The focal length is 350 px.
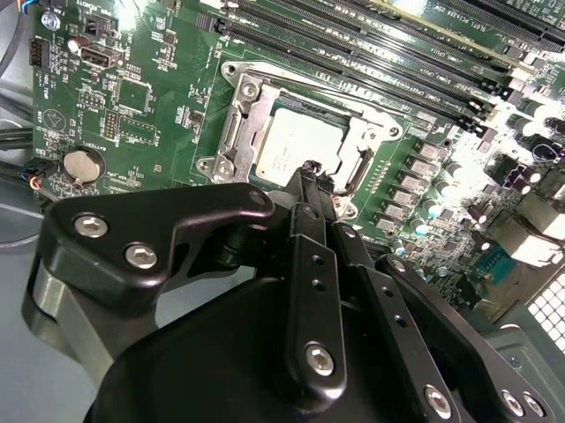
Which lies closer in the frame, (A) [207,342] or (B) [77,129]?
(A) [207,342]

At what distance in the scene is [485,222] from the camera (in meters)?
0.224

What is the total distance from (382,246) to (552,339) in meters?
0.104

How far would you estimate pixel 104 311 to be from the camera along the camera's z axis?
6.8 centimetres

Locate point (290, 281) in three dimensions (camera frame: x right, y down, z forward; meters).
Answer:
(0.002, 0.017, 0.082)

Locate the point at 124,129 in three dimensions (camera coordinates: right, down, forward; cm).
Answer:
(-8.7, -4.5, 19.4)

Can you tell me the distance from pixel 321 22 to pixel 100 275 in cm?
15.1

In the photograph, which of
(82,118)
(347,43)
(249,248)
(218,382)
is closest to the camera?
(218,382)

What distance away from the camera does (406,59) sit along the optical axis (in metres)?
0.172

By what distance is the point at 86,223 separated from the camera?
71mm

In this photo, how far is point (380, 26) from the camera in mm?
165

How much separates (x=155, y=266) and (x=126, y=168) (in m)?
0.155

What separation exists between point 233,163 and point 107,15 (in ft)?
0.306

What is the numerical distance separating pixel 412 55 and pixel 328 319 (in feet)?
0.492

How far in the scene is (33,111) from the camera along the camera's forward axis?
0.619 feet

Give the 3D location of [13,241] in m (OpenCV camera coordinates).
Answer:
(-0.145, 0.017, 0.186)

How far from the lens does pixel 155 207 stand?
0.280 ft

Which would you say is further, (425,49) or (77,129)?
(77,129)

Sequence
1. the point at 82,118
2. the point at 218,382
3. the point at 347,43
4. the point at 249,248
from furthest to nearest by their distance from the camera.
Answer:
the point at 82,118
the point at 347,43
the point at 249,248
the point at 218,382

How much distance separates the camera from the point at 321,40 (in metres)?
0.168

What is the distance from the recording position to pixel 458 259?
0.240 meters

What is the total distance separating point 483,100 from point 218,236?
0.520 ft
